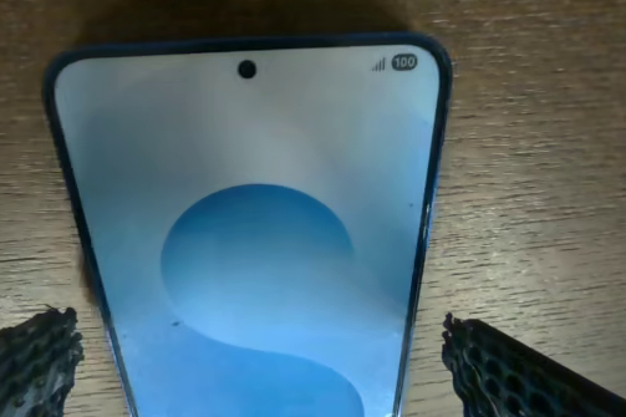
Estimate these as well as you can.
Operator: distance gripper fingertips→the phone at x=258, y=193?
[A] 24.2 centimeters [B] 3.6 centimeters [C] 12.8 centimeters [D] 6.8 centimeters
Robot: [B]
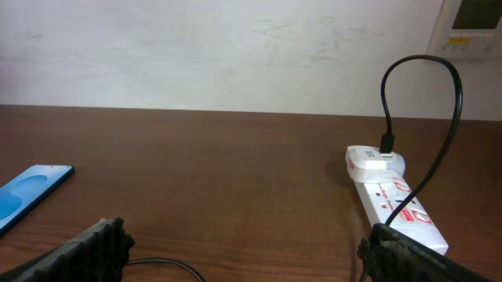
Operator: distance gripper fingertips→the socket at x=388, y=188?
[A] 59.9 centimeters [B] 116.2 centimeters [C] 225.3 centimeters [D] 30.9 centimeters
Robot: [D]
